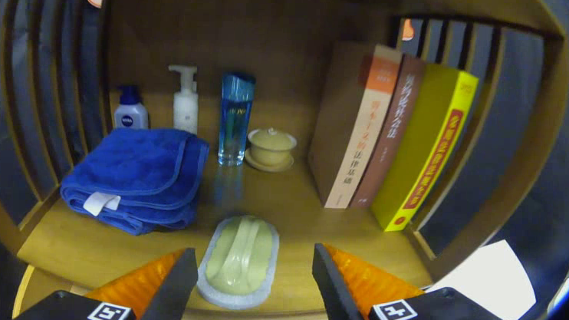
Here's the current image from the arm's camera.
<question>Which is closer to where the photo was taken from, the spot at <48, 173> or the small lidded cup near <271, 147>?
A. the spot at <48, 173>
B. the small lidded cup near <271, 147></question>
<answer>A.</answer>
<question>Based on this photo, what's the distance between the small lidded cup near <271, 147> and the folded blue towel near <136, 178>?
A. 10.7 cm
B. 5.1 cm
C. 47.0 cm
D. 22.4 cm</question>
<answer>D.</answer>
<question>Please compare the wooden countertop near <292, 206> and the spot at <296, 124> and say which is nearer to the camera.
A. the wooden countertop near <292, 206>
B. the spot at <296, 124></question>
<answer>A.</answer>
<question>Tell which is farther away: the spot at <376, 207> or the spot at <403, 82>.
A. the spot at <376, 207>
B. the spot at <403, 82></question>
<answer>A.</answer>
<question>The spot at <248, 143> nearer to the lens than the spot at <361, 69>?
A. Yes
B. No</question>
<answer>B.</answer>
<question>Range to the folded blue towel near <136, 178>?
A. 27.1 cm
B. 13.9 cm</question>
<answer>A.</answer>
<question>is the camera less than 40 cm away from the spot at <455, 80>
A. No
B. Yes</question>
<answer>B.</answer>
